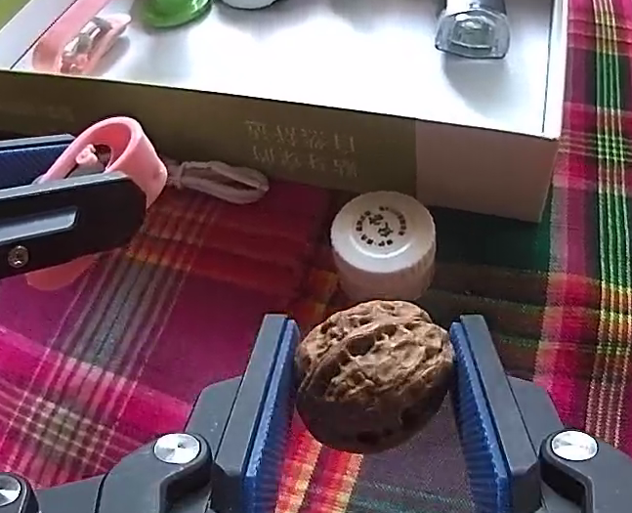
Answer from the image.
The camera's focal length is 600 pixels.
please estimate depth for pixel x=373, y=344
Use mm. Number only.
109
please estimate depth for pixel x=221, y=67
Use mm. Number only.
228
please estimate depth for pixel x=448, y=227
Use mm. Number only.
171
